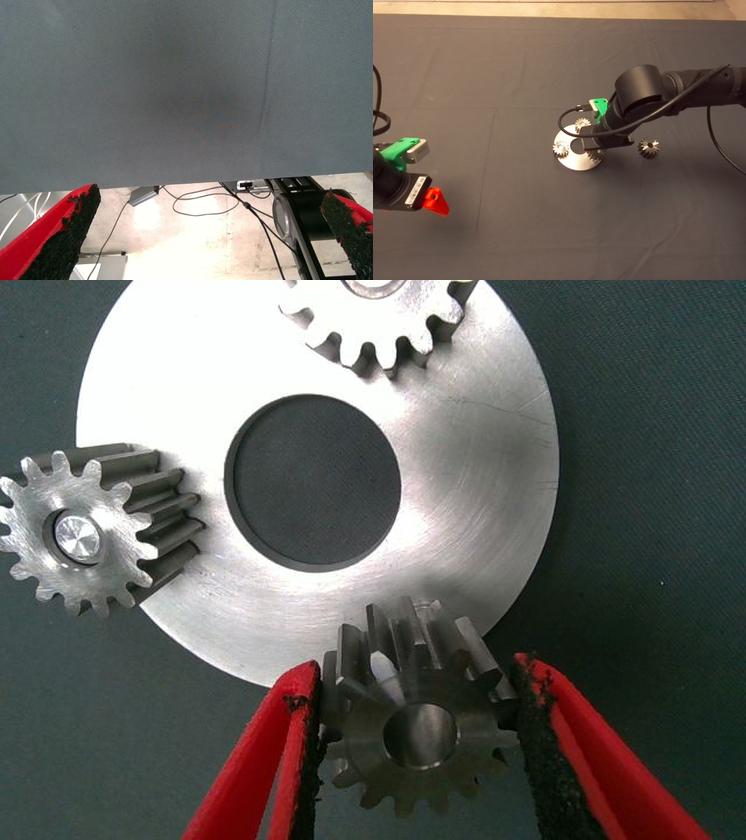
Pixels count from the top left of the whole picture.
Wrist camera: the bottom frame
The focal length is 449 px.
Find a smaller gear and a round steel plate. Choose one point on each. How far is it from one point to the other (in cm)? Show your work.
Smaller gear: at (414, 728), depth ~ 9.0 cm
Round steel plate: at (490, 455), depth ~ 12.3 cm
Gap across the image ~ 6.6 cm
Depth gap = 12.3 - 9.0 = 3.3 cm
Distance = sqrt(gap across the image**2 + depth gap**2) = sqrt(6.6**2 + 3.3**2) = 7.4 cm
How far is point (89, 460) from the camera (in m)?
0.106
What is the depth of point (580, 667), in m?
0.147
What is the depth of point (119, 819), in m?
0.173
